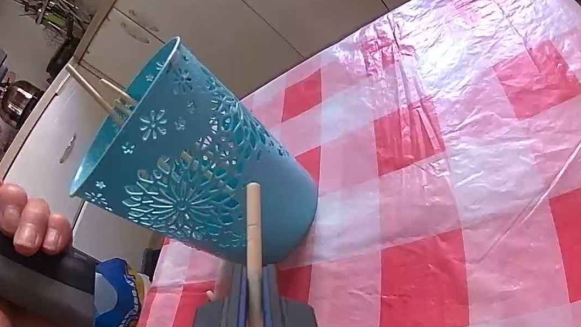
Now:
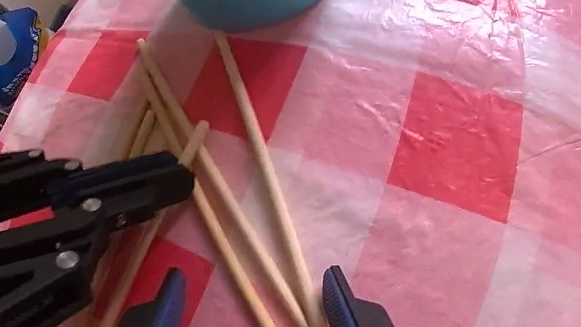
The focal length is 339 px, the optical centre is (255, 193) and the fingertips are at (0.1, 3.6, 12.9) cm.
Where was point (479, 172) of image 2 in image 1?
[439, 300]
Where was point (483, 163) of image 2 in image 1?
[441, 291]
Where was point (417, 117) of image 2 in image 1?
[388, 283]
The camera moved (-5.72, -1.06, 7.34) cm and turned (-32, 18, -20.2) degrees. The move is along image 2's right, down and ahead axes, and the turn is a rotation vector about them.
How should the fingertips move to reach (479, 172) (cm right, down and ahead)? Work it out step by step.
Same point in image 1: (439, 300)
Lens distortion: too large to triangulate
Depth by eye ≈ 11.7 cm
Right of the camera ≈ 9.2 cm
Down from the camera ≈ -0.9 cm
Offset = (right, down, depth) - fingertips = (9.2, -0.9, 11.7) - (0.1, 3.6, 12.9) = (9.1, -4.5, -1.2) cm
Is that point where the fingertips would close? no
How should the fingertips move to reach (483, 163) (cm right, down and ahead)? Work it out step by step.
Same point in image 1: (441, 291)
Lens distortion: too large to triangulate
Depth by eye ≈ 11.7 cm
Right of the camera ≈ 9.5 cm
Down from the camera ≈ -1.3 cm
Offset = (right, down, depth) - fingertips = (9.5, -1.3, 11.7) - (0.1, 3.6, 12.9) = (9.4, -4.9, -1.2) cm
Is that point where the fingertips would close? no
